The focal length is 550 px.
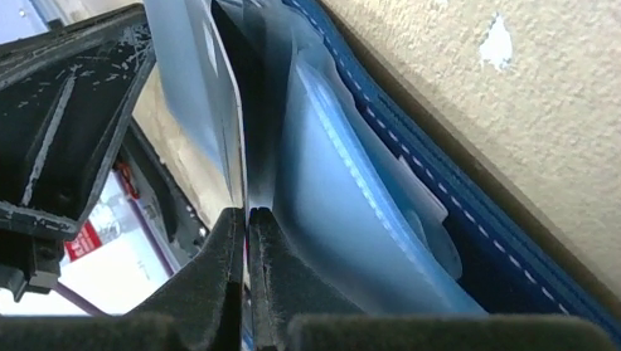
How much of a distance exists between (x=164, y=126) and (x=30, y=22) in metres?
0.410

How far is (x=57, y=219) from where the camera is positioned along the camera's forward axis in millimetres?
182

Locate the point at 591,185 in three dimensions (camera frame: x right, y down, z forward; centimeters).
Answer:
(3.7, 0.1, 7.7)

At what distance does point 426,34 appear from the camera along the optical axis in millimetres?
88

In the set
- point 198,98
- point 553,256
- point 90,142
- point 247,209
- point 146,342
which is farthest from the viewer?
point 90,142

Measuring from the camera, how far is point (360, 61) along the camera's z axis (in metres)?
0.107

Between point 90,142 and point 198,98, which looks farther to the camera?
point 90,142

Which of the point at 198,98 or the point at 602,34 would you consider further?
the point at 198,98

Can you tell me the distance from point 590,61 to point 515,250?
32 mm

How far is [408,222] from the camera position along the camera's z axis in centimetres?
9.5

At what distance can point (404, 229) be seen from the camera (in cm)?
9.4

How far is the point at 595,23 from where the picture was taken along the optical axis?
6.5 cm

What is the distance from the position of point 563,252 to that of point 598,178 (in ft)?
0.053

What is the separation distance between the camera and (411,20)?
90mm

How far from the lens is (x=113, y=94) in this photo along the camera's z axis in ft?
0.602

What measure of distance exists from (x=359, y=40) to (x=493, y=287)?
5.0 centimetres

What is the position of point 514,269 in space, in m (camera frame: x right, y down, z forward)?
(0.031, 0.015, 0.089)

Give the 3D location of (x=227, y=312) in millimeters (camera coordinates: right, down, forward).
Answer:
(-12, 20, 79)

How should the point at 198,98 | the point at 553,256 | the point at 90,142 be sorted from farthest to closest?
the point at 90,142 → the point at 198,98 → the point at 553,256

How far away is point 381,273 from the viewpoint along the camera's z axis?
0.336ft

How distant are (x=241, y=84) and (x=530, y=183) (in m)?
0.067

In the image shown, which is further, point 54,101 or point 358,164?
point 54,101
